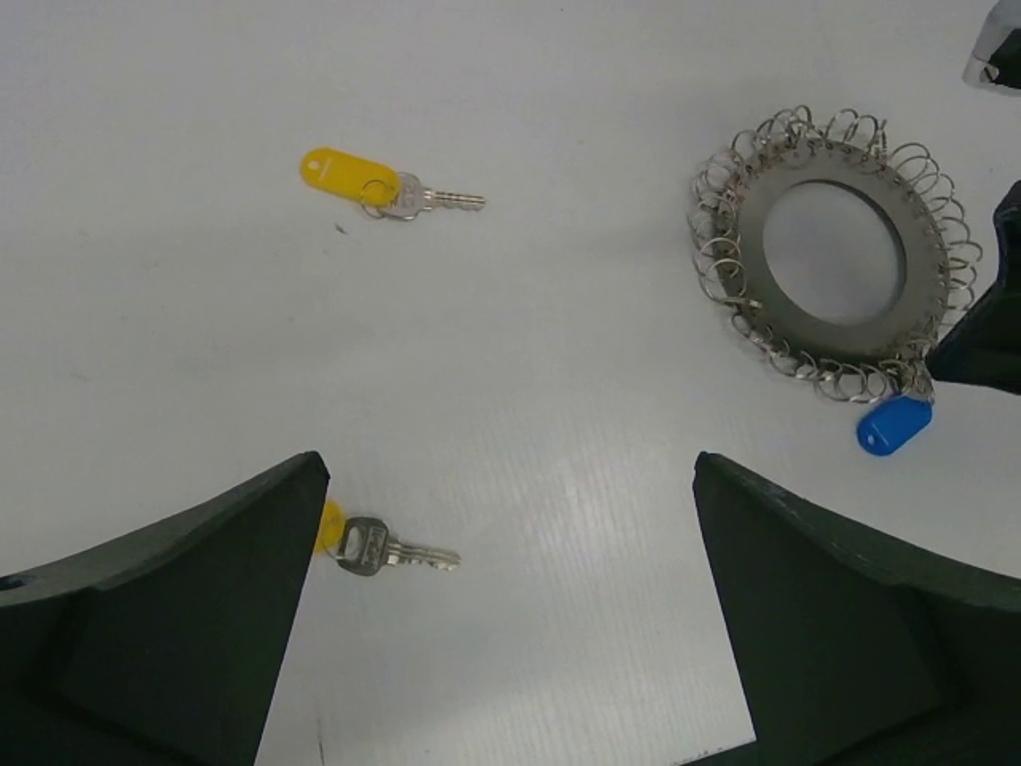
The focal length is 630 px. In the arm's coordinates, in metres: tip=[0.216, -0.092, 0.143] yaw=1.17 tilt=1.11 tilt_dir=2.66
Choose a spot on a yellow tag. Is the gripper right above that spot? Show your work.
Yellow tag: pixel (348, 176)
Going straight down, the gripper lands at: (465, 497)
Gap right in the picture: about -0.059 m
Gap up in the picture: about 0.153 m
Picture right, in the arm's axes = (cos(yaw), sin(yaw)) = (cos(1.17), sin(1.17)) = (0.390, 0.921)
Picture up, in the arm's axes = (-sin(yaw), cos(yaw)) = (-0.921, 0.390)
Move = gap right * picture right + gap up * picture up = -0.059 * (0.390, 0.921) + 0.153 * (-0.921, 0.390) = (-0.164, 0.005) m
New position = tip + move = (0.216, -0.092) + (-0.164, 0.005) = (0.052, -0.087) m
Length of the move = sqrt((-0.164)^2 + 0.005^2) = 0.164 m
Lined up (within 0.02 m)? 0.164 >= 0.02, so no
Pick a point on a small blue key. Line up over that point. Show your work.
Small blue key: pixel (898, 418)
Going straight down, the gripper lands at: (465, 497)
Gap right in the picture: about 0.225 m
Gap up in the picture: about 0.041 m
Picture right, in the arm's axes = (cos(yaw), sin(yaw)) = (cos(1.17), sin(1.17)) = (0.390, 0.921)
Picture up, in the arm's axes = (-sin(yaw), cos(yaw)) = (-0.921, 0.390)
Move = gap right * picture right + gap up * picture up = 0.225 * (0.390, 0.921) + 0.041 * (-0.921, 0.390) = (0.050, 0.223) m
New position = tip + move = (0.216, -0.092) + (0.050, 0.223) = (0.266, 0.131) m
Length of the move = sqrt(0.050^2 + 0.223^2) = 0.229 m
Lined up before moving (within 0.02 m)? 0.229 >= 0.02, so no
